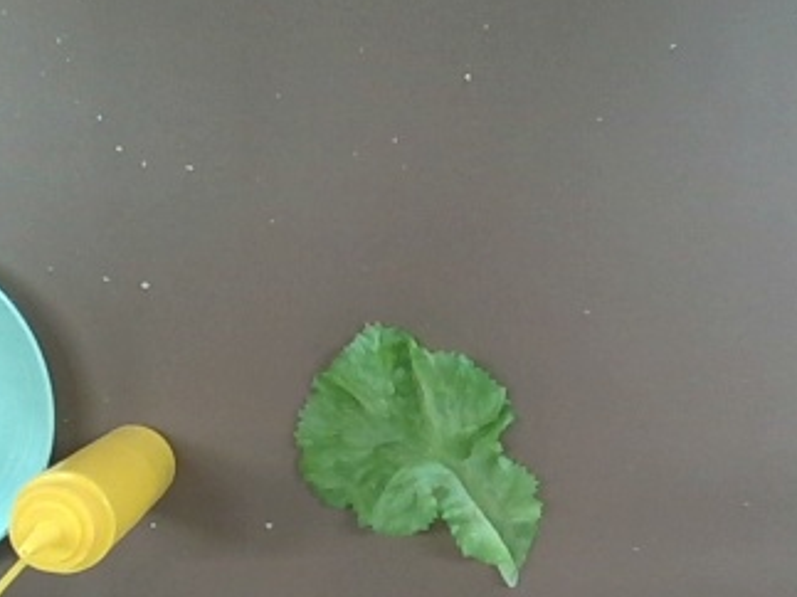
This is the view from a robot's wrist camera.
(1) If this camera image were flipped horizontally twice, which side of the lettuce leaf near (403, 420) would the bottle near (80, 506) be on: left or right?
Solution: left
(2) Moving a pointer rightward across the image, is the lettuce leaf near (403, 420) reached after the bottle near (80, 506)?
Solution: yes
